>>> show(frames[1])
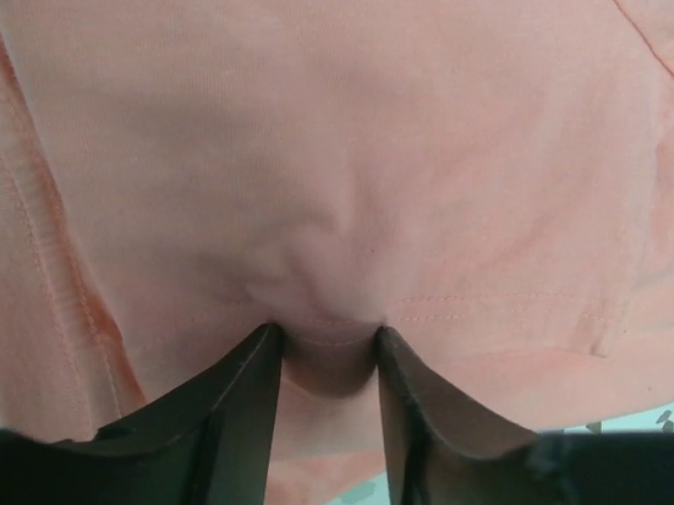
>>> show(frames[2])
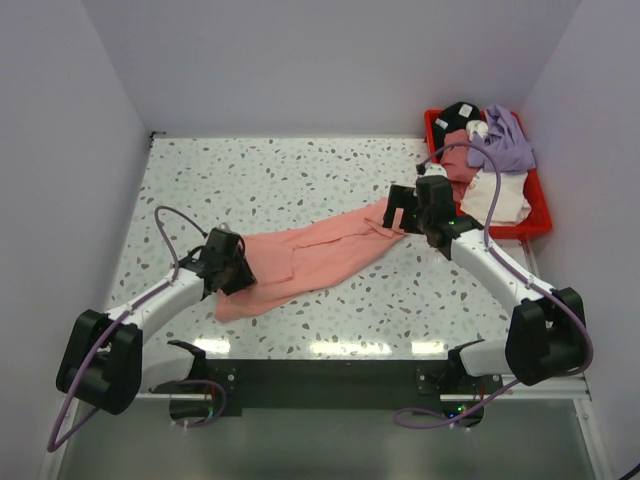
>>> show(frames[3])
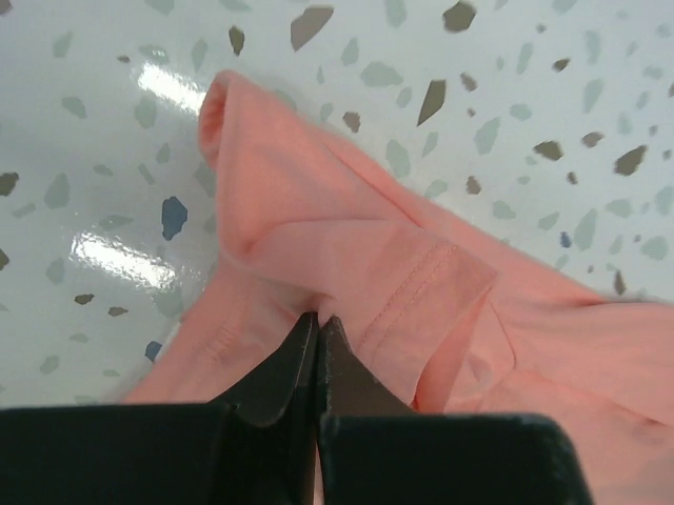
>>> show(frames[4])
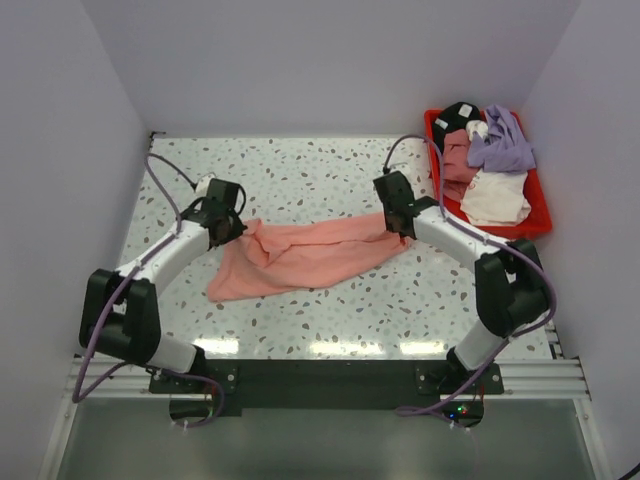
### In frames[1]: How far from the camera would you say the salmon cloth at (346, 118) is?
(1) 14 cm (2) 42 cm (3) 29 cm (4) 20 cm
1

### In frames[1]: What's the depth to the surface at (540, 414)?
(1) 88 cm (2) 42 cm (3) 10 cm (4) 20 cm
4

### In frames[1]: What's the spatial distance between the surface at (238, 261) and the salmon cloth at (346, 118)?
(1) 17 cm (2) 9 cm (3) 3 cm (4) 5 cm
4

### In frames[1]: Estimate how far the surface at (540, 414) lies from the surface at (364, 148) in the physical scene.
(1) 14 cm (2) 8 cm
1

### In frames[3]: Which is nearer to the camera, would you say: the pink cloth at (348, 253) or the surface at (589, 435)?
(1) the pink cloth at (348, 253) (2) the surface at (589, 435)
1

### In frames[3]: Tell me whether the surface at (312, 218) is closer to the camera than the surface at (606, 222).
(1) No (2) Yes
2

